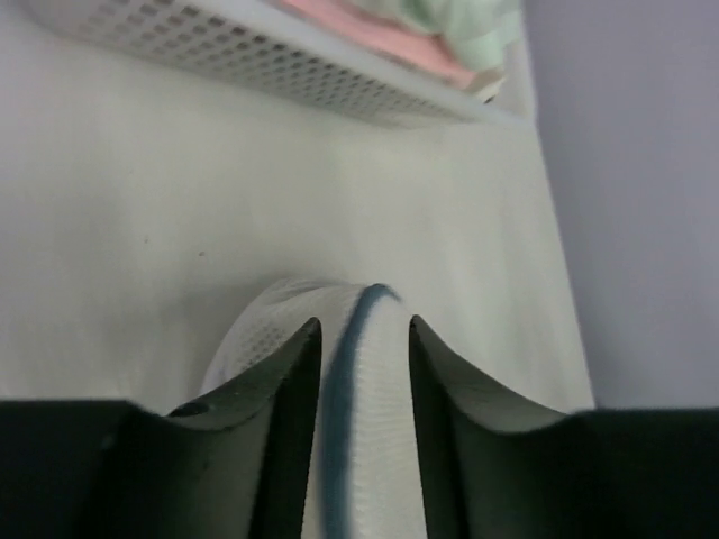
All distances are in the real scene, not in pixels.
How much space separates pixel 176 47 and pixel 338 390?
0.180 meters

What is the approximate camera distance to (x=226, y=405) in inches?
3.01

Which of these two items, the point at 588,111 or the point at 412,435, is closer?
the point at 412,435

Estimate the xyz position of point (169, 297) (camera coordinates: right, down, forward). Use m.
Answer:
(-0.099, 0.013, 0.220)

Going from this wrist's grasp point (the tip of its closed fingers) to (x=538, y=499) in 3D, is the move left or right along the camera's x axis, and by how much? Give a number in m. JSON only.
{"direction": "right", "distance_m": 0.019}

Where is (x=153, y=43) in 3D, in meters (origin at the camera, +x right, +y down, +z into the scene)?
(-0.101, -0.108, 0.206)

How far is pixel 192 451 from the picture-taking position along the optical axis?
0.047 m

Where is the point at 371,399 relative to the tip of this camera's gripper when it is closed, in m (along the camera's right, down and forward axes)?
(0.004, 0.037, 0.044)

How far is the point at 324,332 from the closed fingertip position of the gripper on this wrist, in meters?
0.038

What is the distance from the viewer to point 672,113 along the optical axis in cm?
58.3

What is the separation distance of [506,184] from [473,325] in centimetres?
20.0

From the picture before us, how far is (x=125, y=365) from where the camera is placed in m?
0.201

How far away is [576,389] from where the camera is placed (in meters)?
0.611

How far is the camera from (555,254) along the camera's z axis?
2.048ft

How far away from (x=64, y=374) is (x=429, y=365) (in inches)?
6.53

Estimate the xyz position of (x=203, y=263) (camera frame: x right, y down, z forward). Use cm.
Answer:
(-8.7, -0.4, 23.7)

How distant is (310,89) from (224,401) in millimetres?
239

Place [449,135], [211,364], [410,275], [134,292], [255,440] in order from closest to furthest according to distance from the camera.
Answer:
[255,440], [134,292], [211,364], [410,275], [449,135]

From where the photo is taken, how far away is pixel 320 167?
31.0cm

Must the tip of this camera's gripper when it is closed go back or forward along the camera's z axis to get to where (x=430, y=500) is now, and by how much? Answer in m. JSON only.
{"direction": "back", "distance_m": 0.051}

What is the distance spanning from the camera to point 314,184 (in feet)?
0.994

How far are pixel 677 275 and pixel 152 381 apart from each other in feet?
2.229

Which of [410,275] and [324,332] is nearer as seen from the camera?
[324,332]

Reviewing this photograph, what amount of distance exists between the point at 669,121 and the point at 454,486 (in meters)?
0.692

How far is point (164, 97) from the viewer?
0.767 ft

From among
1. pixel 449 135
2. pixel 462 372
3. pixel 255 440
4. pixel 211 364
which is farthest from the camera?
pixel 449 135

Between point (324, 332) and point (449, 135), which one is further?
point (449, 135)
